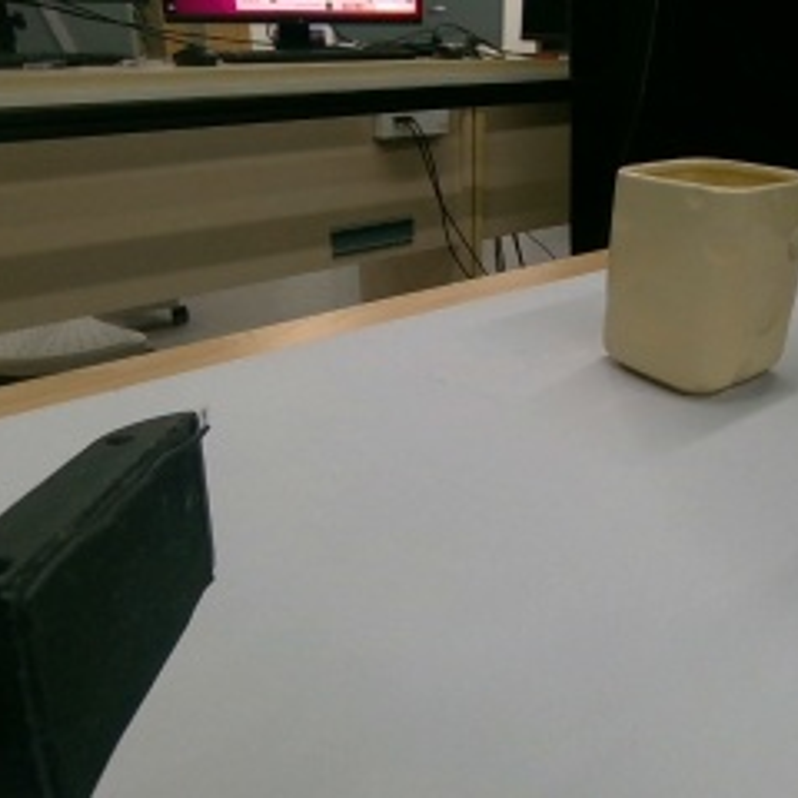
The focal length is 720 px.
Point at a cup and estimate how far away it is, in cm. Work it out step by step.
Pixel: (709, 270)
Endpoints: (608, 265), (796, 288)
Apparent size = sqrt((796 - 608)^2 + (288 - 265)^2) = 189 px
Physical size ≈ 9.8 cm
Depth = focal length * physical size / apparent size = 720 * 9.8 / 189 = 37.3 cm
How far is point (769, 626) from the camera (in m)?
0.237
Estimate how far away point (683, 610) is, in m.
0.244
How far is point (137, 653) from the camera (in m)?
0.078
